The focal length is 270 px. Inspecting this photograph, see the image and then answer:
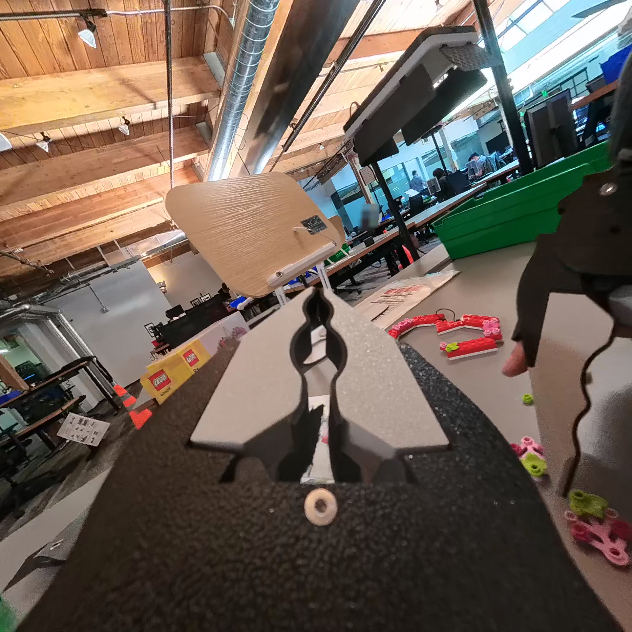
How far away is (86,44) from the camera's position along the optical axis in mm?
2462

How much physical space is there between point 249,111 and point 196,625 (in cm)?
448.9

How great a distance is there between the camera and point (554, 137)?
59.05 inches

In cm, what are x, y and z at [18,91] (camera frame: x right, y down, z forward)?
(-262.0, -197.4, 243.7)

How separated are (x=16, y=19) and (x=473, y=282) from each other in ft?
11.533

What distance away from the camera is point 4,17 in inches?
76.34

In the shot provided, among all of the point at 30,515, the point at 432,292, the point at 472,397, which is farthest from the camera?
the point at 30,515

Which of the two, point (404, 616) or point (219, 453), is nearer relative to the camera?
point (404, 616)

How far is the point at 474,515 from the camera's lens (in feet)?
0.160

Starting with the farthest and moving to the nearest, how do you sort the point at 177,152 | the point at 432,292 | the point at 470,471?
1. the point at 177,152
2. the point at 432,292
3. the point at 470,471

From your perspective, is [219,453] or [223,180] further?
[223,180]

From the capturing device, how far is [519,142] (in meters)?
1.366

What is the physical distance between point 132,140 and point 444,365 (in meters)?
5.122

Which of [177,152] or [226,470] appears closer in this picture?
[226,470]

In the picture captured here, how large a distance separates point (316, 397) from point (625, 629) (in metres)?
0.295

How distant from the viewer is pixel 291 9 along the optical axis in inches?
95.47

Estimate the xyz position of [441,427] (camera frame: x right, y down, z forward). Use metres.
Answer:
(0.031, 0.028, 0.068)

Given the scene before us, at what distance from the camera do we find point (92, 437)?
330.8 centimetres

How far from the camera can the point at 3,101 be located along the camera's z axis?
2.391 m

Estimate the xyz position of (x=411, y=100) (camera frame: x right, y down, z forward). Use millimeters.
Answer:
(196, -443, 562)

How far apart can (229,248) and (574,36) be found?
6989 mm

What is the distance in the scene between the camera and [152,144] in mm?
3972

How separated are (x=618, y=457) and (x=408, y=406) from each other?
0.572 feet
